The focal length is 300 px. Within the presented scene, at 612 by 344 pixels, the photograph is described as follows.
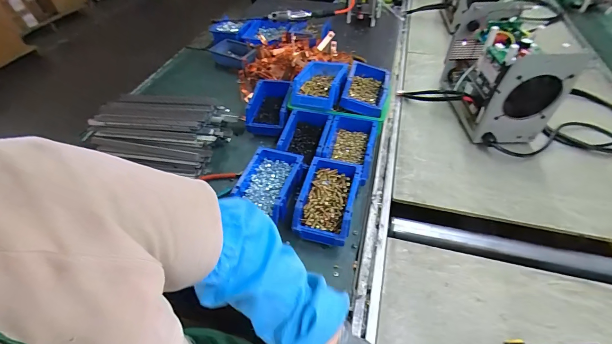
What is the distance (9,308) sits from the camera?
0.455ft

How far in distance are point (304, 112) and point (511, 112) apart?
18.49 inches

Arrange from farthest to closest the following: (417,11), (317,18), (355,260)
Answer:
(417,11) → (317,18) → (355,260)

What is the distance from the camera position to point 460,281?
20.89 inches

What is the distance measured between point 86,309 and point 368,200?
55.1cm

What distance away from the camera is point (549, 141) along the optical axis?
750mm

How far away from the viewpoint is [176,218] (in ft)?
0.85

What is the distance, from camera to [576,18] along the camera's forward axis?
1.22 m

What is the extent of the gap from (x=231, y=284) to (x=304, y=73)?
0.61 m

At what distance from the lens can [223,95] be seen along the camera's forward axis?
3.134ft

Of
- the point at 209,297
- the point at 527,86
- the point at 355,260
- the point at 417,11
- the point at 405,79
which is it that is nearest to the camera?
the point at 209,297

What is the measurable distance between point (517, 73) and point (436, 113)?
275 millimetres

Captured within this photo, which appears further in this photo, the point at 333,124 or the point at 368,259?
the point at 333,124

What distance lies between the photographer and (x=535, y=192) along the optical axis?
0.66m

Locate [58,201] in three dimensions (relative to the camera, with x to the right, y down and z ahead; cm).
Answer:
(-13.3, 1.6, 16.2)

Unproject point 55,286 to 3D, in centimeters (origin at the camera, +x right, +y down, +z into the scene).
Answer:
(-12.5, 5.8, 15.1)

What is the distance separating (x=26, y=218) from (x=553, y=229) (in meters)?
0.79

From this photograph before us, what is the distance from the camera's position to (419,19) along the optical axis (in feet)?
4.17

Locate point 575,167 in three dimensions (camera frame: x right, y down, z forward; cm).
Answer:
(62.5, -0.9, 70.0)

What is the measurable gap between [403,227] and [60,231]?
0.59 meters

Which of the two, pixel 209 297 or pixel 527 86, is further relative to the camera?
pixel 527 86

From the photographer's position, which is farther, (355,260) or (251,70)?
(251,70)

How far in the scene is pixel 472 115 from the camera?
803mm
